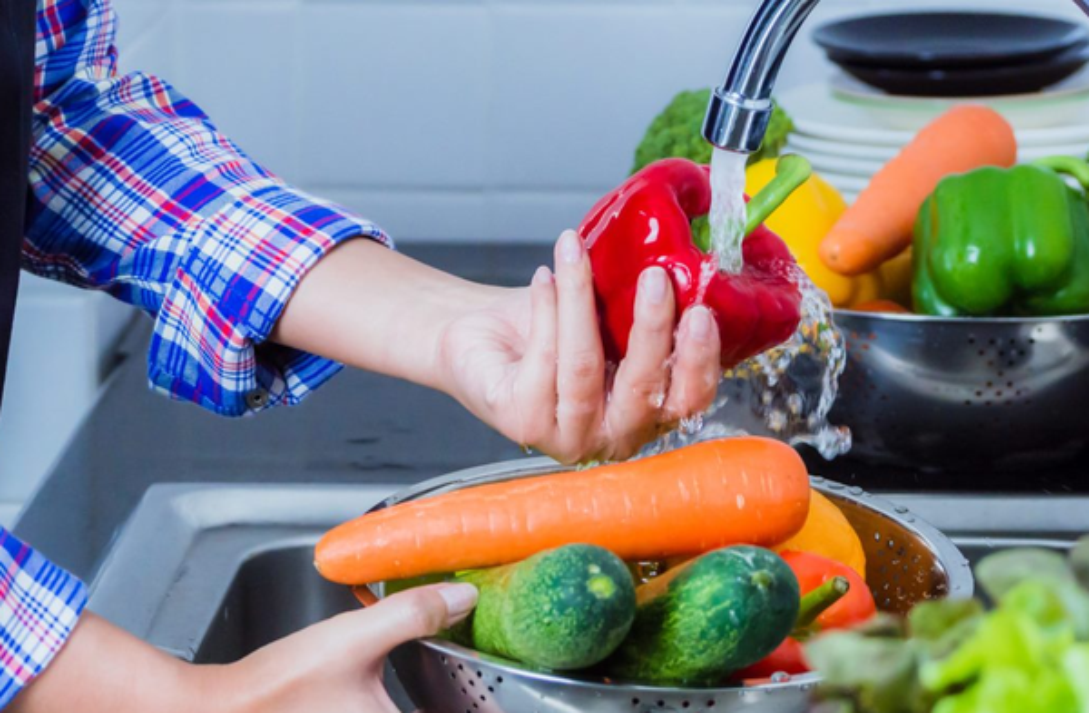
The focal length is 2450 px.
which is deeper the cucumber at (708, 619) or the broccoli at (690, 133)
the broccoli
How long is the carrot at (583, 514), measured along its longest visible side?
19.1 centimetres
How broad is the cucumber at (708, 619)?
4.0 centimetres
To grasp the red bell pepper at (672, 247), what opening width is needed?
8.9 centimetres
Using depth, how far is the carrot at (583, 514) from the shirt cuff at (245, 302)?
20.6 centimetres
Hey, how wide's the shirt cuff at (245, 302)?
10.4 centimetres
